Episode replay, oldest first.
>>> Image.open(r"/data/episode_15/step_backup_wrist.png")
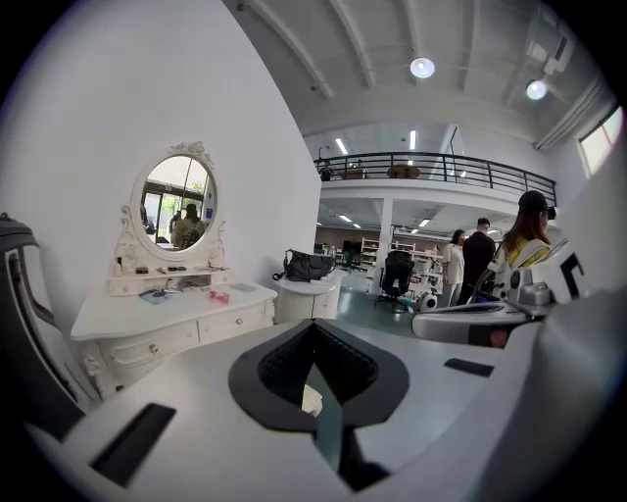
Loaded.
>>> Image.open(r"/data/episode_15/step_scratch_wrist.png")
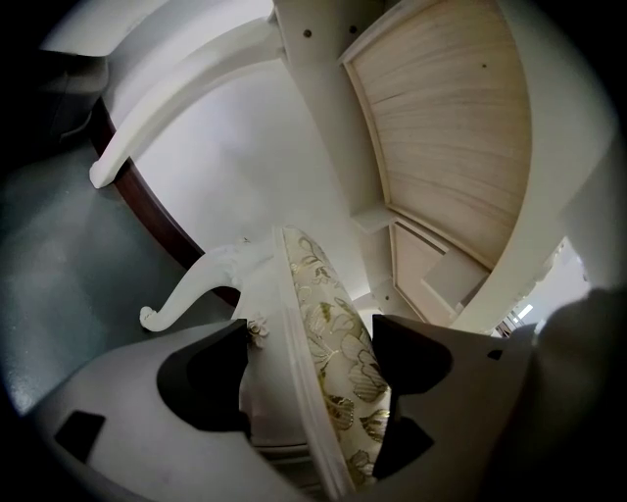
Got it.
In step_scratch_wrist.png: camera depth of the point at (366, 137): 1.0 feet
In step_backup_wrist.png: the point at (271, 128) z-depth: 3.6 feet
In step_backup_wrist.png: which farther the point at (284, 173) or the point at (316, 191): the point at (316, 191)
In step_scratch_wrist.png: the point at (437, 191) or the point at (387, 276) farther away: the point at (387, 276)
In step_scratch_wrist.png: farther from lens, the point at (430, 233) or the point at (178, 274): the point at (178, 274)
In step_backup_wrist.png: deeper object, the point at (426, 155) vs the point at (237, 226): the point at (426, 155)
